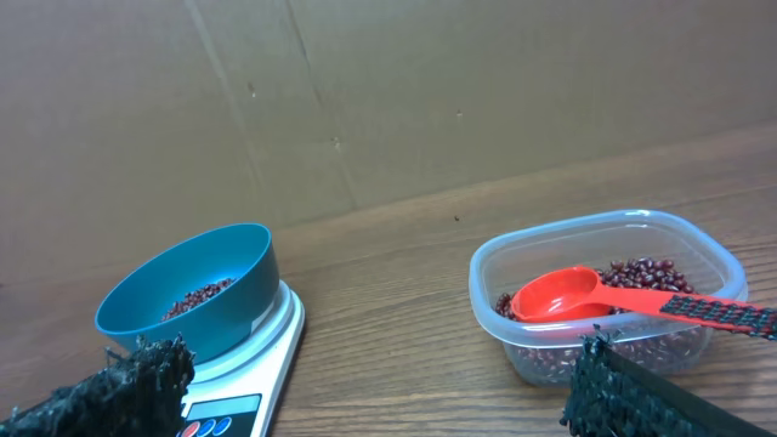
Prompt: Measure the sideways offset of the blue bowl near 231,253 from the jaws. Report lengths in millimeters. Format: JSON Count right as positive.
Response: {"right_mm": -179}

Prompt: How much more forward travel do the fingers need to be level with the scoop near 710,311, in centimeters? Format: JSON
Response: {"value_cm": 8.7}

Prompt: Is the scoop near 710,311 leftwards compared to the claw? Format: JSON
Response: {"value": false}

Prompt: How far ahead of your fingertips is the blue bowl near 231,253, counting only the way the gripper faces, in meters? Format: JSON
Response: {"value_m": 0.321}

